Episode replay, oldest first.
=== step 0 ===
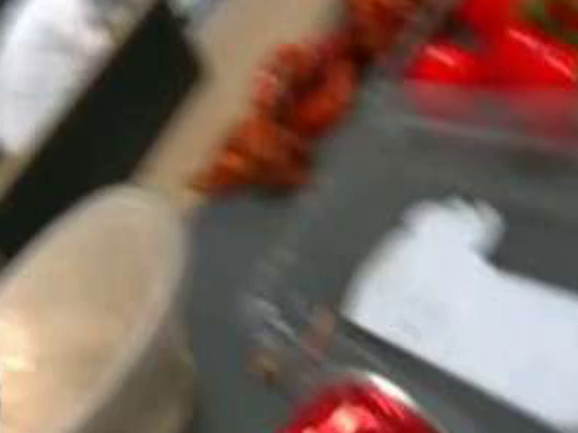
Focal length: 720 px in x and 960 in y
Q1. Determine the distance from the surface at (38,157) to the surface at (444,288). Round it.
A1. 38 centimetres

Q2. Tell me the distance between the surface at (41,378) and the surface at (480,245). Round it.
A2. 24 centimetres

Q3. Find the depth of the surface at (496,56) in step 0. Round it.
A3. 32 centimetres

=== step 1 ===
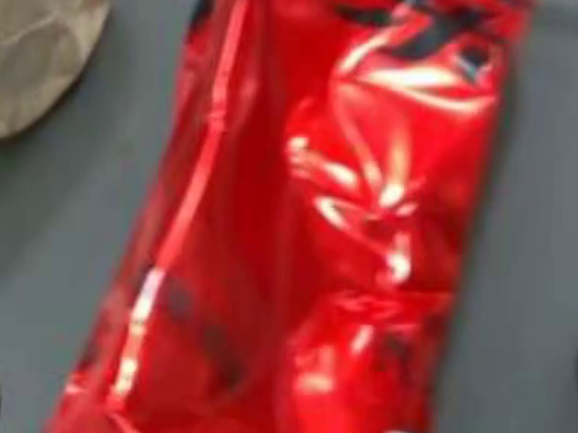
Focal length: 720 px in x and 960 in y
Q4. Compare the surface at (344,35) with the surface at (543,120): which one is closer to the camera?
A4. the surface at (344,35)

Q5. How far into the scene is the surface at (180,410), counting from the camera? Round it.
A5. 11 centimetres

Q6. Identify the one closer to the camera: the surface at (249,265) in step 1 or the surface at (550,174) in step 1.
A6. the surface at (249,265) in step 1

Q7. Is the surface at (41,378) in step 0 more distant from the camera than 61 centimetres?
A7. no

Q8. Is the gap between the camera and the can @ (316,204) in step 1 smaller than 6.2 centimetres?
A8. no

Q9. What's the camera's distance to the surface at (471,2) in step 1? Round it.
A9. 15 centimetres

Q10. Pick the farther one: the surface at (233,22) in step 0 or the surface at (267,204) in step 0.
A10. the surface at (233,22) in step 0

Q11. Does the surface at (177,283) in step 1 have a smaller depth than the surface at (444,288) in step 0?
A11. yes

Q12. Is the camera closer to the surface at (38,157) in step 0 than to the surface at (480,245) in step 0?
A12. no

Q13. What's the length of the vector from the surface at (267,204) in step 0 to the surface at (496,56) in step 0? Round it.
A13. 14 centimetres

